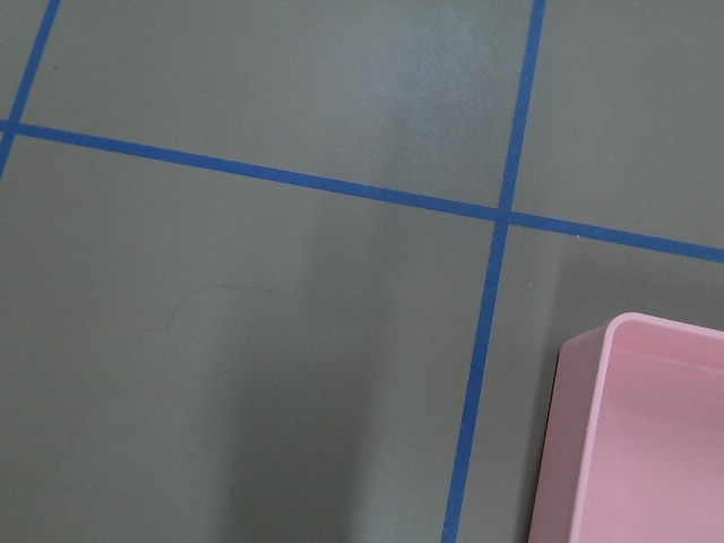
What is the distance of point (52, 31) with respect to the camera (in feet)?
1.448

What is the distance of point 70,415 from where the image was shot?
387 millimetres

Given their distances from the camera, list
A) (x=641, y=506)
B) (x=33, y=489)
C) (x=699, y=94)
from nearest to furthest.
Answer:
1. (x=641, y=506)
2. (x=33, y=489)
3. (x=699, y=94)

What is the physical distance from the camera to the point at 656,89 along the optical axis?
40.7cm

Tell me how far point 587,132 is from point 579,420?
22.6cm

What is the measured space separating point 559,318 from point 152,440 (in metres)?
0.310

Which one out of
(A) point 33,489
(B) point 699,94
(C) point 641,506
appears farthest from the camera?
(B) point 699,94

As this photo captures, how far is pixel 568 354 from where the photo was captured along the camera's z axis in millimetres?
350

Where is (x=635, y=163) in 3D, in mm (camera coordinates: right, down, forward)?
(207, -81, 398)

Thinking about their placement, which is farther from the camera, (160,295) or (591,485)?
(160,295)

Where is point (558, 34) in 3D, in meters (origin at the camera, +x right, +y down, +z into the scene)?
(0.156, -0.189, 0.419)

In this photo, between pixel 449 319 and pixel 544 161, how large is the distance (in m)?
0.143

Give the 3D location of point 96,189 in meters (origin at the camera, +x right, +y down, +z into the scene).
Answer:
(-0.212, -0.064, 0.416)

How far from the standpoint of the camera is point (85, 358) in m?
0.394

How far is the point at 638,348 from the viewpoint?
36.1 centimetres

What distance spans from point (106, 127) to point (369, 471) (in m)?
0.339

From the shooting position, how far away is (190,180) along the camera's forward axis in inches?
16.26

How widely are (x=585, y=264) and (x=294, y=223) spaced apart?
0.723 feet

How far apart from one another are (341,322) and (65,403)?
21.4 cm

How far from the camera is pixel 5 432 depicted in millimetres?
387

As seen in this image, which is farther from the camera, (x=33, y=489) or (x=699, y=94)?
(x=699, y=94)

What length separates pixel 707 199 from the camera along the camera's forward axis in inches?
15.41

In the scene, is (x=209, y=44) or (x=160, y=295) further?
(x=209, y=44)
